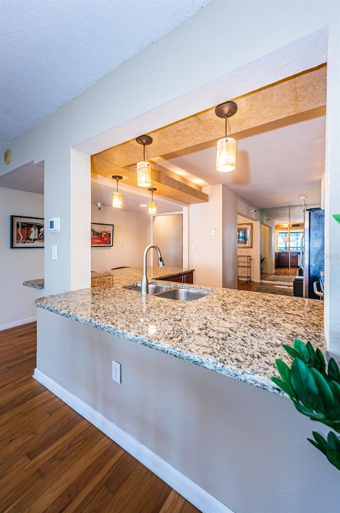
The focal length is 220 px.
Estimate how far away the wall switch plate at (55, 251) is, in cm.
181.0
